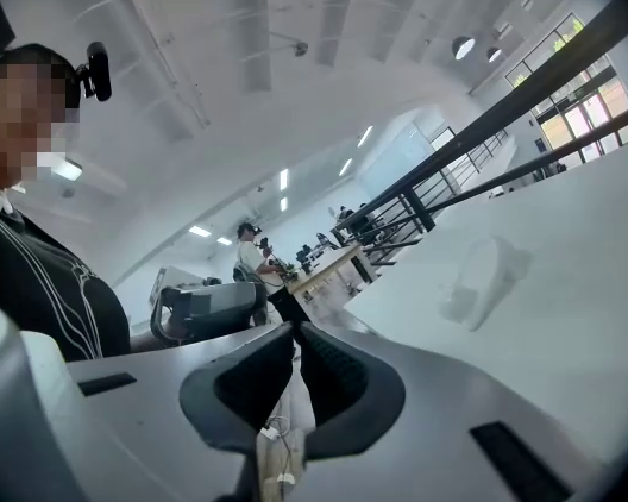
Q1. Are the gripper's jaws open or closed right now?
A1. The gripper looks closed or nearly so, with its fingertips almost touching.

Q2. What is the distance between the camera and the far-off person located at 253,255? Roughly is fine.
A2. 6 ft

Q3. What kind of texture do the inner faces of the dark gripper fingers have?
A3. They have a ridged, grid-like texture.

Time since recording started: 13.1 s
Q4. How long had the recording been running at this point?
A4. It had been running for 13.1 seconds.

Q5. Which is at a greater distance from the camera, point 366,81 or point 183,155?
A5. point 366,81

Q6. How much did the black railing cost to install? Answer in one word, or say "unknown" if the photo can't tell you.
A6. Unknown

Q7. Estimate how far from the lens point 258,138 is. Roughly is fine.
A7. 8 ft

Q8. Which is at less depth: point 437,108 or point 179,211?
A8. point 179,211

